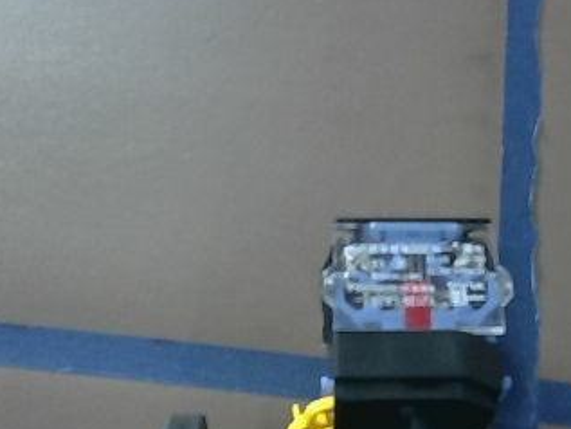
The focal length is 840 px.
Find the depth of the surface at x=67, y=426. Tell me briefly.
The surface at x=67, y=426 lies at roughly 179 mm from the camera.
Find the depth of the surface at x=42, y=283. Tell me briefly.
The surface at x=42, y=283 lies at roughly 195 mm from the camera.
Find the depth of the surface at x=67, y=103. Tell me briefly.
The surface at x=67, y=103 lies at roughly 218 mm from the camera.
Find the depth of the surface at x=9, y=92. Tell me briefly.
The surface at x=9, y=92 lies at roughly 220 mm from the camera.
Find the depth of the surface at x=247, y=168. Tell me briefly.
The surface at x=247, y=168 lies at roughly 207 mm from the camera.
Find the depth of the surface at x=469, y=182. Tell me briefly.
The surface at x=469, y=182 lies at roughly 203 mm from the camera.
